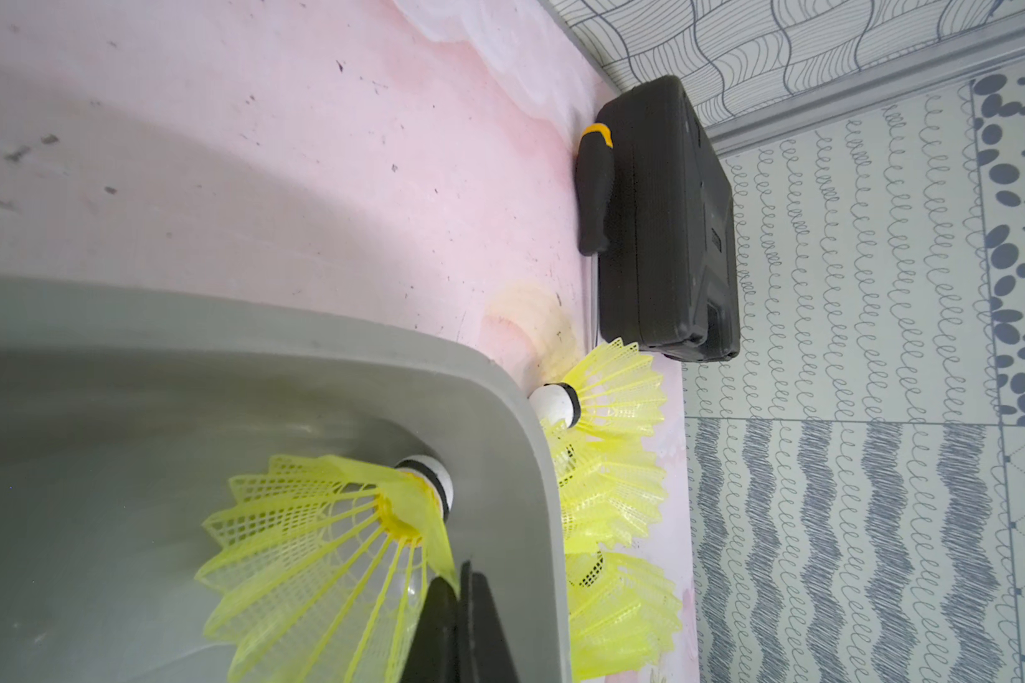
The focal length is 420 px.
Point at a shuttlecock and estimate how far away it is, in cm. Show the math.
Pixel: (604, 400)
Edges: (578, 364), (628, 436)
Apparent size = √((628 − 578)² + (436 − 364)²) = 88 px
Physical size ≈ 4.9 cm
Depth = focal length × physical size / apparent size = 420 × 4.9 / 88 = 23.4 cm
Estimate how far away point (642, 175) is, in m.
0.309
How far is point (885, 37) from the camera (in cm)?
39.6
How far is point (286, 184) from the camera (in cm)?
14.1
